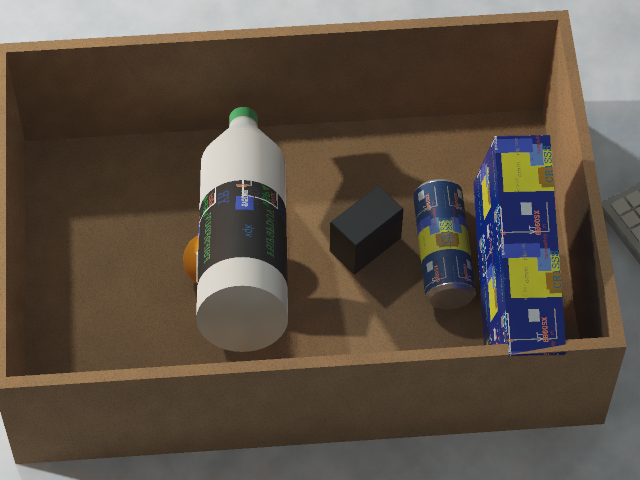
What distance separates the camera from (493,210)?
6.652 feet

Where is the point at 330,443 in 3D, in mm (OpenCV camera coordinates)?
(11, 207, 2092)

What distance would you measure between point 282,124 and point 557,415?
0.463m

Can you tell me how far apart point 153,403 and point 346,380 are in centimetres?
18.8

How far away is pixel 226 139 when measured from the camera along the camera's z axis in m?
2.112

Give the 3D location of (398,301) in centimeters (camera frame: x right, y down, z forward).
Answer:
(8.3, 6.5, 217.3)

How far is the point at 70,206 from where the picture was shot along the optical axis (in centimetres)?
223.0

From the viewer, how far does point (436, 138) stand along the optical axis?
7.474ft

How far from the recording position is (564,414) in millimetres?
2078

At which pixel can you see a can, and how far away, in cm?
[444, 244], 214.7 cm

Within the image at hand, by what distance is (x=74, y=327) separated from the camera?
2154 millimetres

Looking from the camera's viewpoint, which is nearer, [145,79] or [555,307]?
[555,307]

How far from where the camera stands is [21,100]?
2.205 meters

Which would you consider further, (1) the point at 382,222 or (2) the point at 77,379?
(1) the point at 382,222

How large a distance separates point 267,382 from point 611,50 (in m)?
0.644

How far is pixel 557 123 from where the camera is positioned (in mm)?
2204

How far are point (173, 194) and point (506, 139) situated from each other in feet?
1.357
